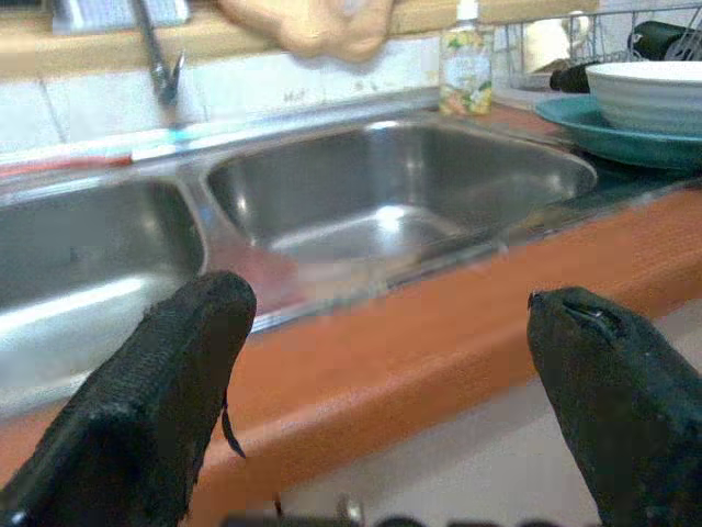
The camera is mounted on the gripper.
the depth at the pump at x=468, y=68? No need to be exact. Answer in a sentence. The depth is 63 centimeters.
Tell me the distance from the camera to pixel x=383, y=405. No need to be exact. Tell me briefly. Roughly 19 centimeters.
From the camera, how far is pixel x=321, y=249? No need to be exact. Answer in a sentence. The camera is 62 centimeters from pixel x=321, y=249.
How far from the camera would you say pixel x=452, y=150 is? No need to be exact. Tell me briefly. 60 centimeters from the camera.
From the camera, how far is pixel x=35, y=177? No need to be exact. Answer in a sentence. I'd say 53 centimeters.
